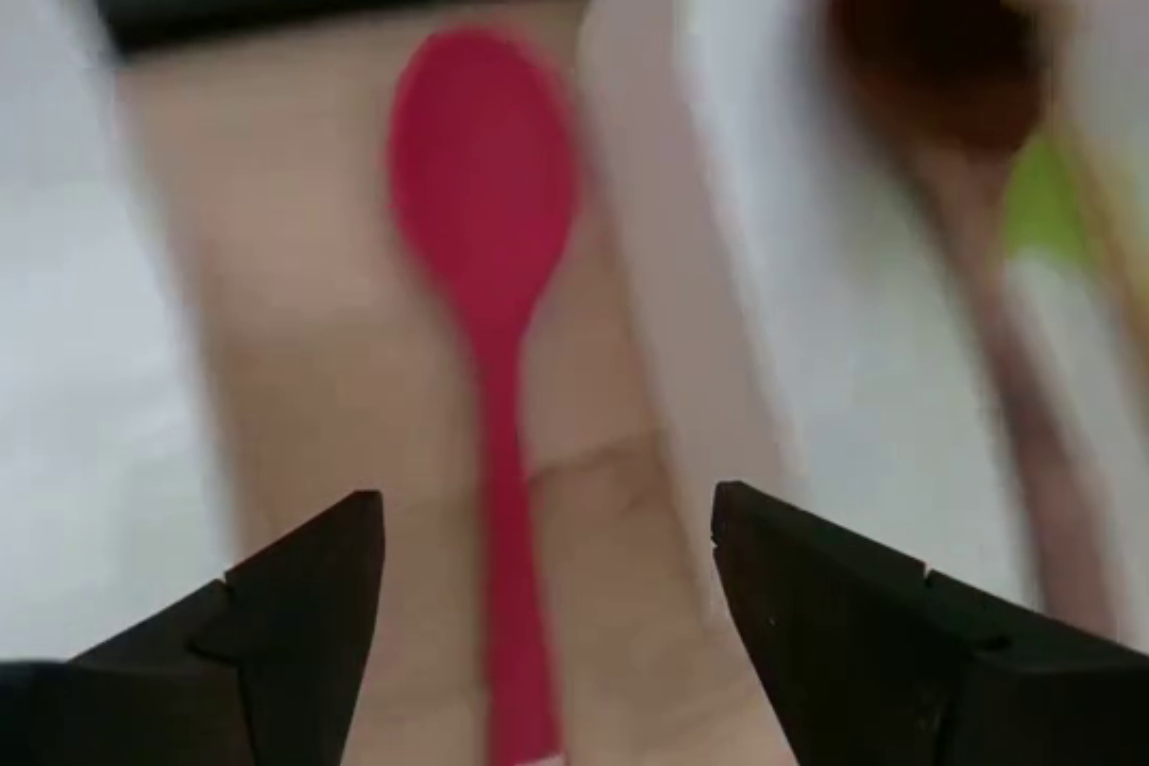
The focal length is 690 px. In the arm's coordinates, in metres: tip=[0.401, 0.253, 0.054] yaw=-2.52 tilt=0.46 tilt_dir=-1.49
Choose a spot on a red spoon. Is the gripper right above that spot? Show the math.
Red spoon: at (488, 320)
Spot straight below the gripper: (466, 481)
Error right in the picture ≈ 0.004 m
Error up in the picture ≈ 0.038 m
Picture right, in the arm's axes = (cos(yaw), sin(yaw)) = (cos(-2.52), sin(-2.52)) = (-0.813, -0.582)
Picture up, in the arm's axes = (-sin(yaw), cos(yaw)) = (0.582, -0.813)
Move = error right · picture right + error up · picture up = 0.004 · (-0.813, -0.582) + 0.038 · (0.582, -0.813) = (0.019, -0.033) m
Target = tip + move = (0.401, 0.253) + (0.019, -0.033) = (0.420, 0.220) m
Distance to move = √(0.019² + (-0.033)²) = 0.038 m
Lined up (within 0.02 m)? 0.038 ≥ 0.02, so no
